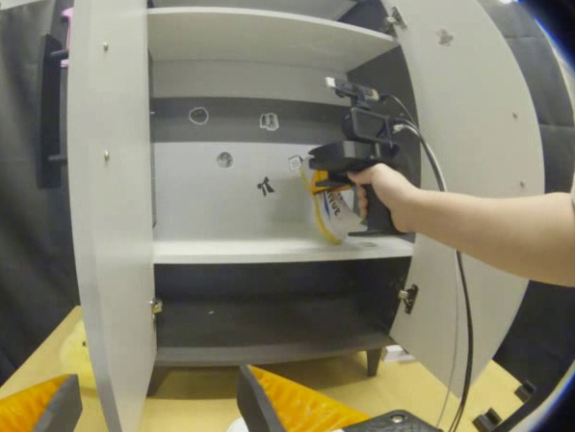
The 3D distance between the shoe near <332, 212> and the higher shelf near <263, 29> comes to 40.2 cm.
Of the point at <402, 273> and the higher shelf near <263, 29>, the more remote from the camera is the point at <402, 273>.
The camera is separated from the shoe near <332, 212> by 52.0 cm.
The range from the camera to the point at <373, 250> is 51.0 cm.
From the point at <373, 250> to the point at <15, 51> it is 125.8 cm.
